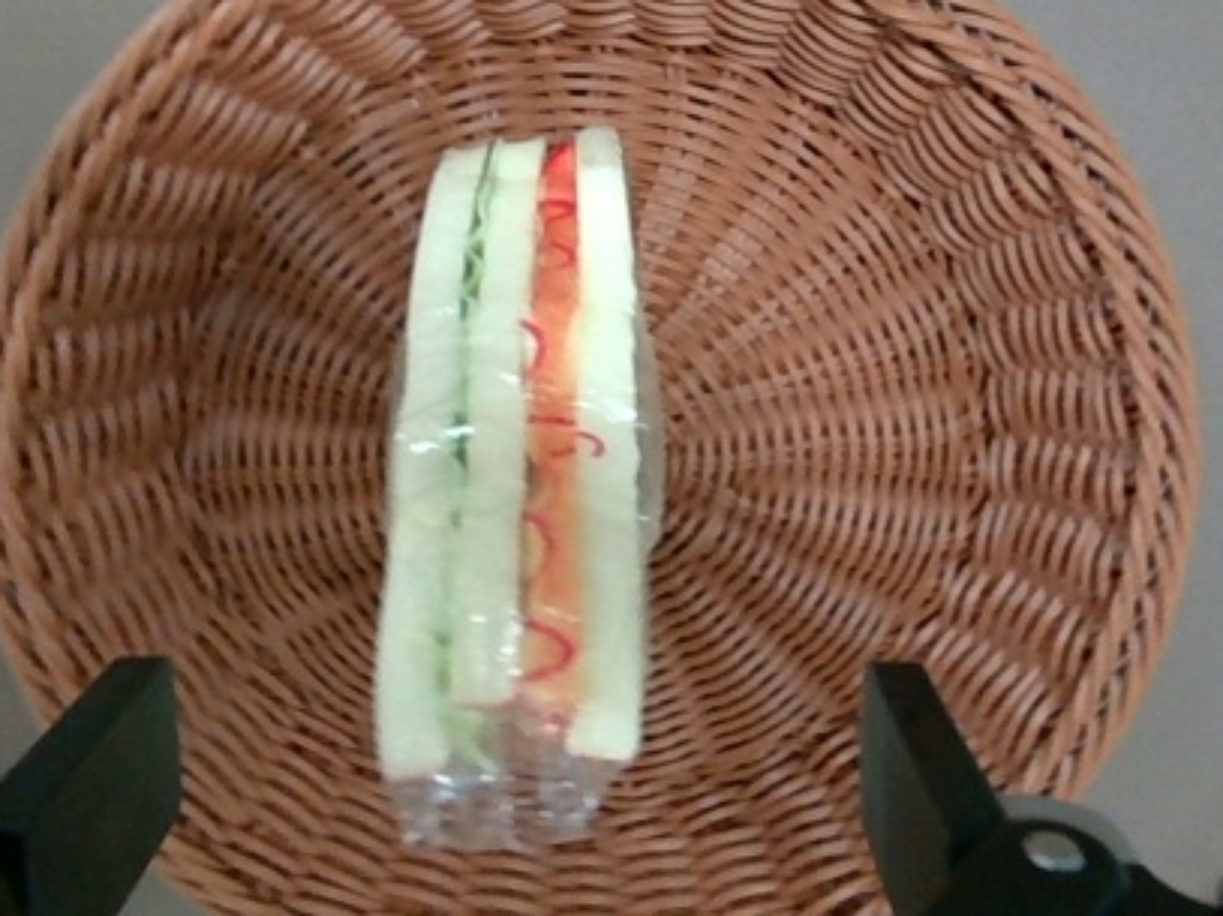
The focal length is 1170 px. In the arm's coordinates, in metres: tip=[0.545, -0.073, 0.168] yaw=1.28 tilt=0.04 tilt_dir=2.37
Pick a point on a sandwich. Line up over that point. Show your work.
Sandwich: at (518, 488)
Going straight down, the gripper lands at: (544, 540)
Error right in the picture ≈ -0.005 m
Error up in the picture ≈ 0.008 m
Picture right, in the arm's axes = (cos(yaw), sin(yaw)) = (cos(1.28), sin(1.28)) = (0.287, 0.958)
Picture up, in the arm's axes = (-sin(yaw), cos(yaw)) = (-0.958, 0.287)
Move = error right · picture right + error up · picture up = -0.005 · (0.287, 0.958) + 0.008 · (-0.958, 0.287) = (-0.009, -0.002) m
Goal = tip + move = (0.545, -0.073) + (-0.009, -0.002) = (0.536, -0.075) m
Distance to move = √((-0.009)² + (-0.002)²) = 0.009 m
Already lined up (within 0.02 m)? 0.009 < 0.02, so yes
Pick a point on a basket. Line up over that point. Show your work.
Basket: at (908, 262)
Going straight down, the gripper lands at: (544, 540)
Error right in the picture ≈ 0.096 m
Error up in the picture ≈ 0.043 m
Picture right, in the arm's axes = (cos(yaw), sin(yaw)) = (cos(1.28), sin(1.28)) = (0.287, 0.958)
Picture up, in the arm's axes = (-sin(yaw), cos(yaw)) = (-0.958, 0.287)
Move = error right · picture right + error up · picture up = 0.096 · (0.287, 0.958) + 0.043 · (-0.958, 0.287) = (-0.014, 0.104) m
Goal = tip + move = (0.545, -0.073) + (-0.014, 0.104) = (0.531, 0.031) m
Distance to move = √((-0.014)² + 0.104²) = 0.105 m
Already lined up (within 0.02 m)? 0.105 ≥ 0.02, so no
